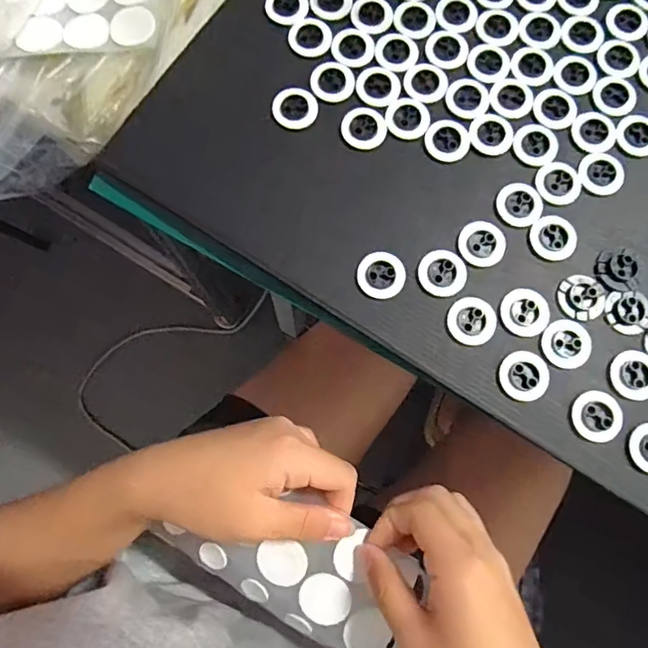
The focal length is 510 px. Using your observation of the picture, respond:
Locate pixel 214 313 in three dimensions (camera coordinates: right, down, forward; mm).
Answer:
(-219, -21, 1012)

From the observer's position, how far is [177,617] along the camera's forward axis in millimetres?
257

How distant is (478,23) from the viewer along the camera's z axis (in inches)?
13.23

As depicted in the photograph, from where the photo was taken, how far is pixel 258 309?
1.073 meters

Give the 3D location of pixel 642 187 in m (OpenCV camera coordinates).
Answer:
(0.200, -0.086, 0.318)

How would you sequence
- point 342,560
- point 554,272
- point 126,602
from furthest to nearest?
1. point 554,272
2. point 342,560
3. point 126,602

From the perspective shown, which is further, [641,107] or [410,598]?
[641,107]

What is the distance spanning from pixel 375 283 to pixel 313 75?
0.143 m

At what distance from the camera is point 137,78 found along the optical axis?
328 millimetres

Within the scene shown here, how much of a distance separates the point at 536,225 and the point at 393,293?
0.099 meters

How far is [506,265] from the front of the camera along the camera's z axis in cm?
30.7

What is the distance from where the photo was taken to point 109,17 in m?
0.329

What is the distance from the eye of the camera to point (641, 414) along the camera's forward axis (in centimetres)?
29.2

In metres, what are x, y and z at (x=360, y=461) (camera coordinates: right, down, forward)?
(0.039, 0.145, 0.537)

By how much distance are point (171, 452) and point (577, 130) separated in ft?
1.029

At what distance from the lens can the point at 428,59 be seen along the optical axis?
33.1 centimetres

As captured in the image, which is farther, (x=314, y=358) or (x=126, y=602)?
(x=314, y=358)

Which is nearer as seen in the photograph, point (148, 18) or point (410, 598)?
point (410, 598)

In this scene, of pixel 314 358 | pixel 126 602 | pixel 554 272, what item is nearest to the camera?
pixel 126 602

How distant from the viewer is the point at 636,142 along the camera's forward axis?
32.3 cm

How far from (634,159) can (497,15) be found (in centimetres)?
13.0

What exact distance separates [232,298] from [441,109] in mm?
741

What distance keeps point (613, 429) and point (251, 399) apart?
328 mm
